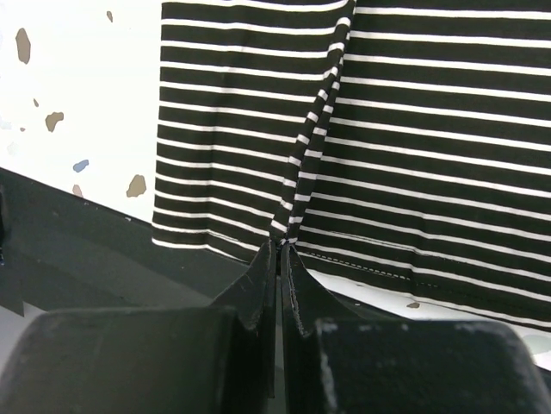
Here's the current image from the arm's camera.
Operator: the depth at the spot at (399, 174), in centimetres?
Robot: ~16.4 centimeters.
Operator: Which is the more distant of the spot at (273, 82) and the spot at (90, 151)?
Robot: The spot at (90, 151).
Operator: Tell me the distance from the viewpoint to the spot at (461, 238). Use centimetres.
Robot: ~16.3 centimeters.
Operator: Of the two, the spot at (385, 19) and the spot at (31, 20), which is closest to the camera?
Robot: The spot at (385, 19).
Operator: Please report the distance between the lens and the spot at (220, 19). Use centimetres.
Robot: ~16.4 centimeters.
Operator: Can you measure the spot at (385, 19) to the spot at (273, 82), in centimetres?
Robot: ~5.6 centimeters.
